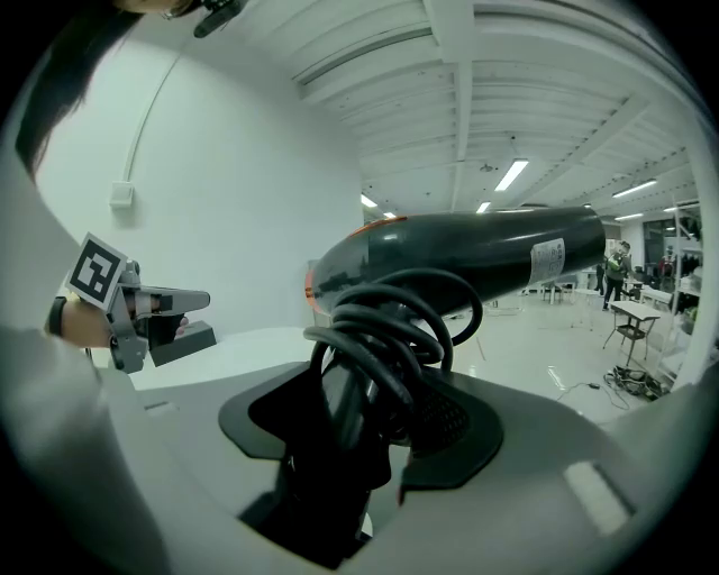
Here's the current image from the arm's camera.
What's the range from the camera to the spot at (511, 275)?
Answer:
10.1 centimeters.
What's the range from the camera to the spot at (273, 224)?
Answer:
88.3 centimeters.
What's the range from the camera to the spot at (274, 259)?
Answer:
90.4 centimeters.
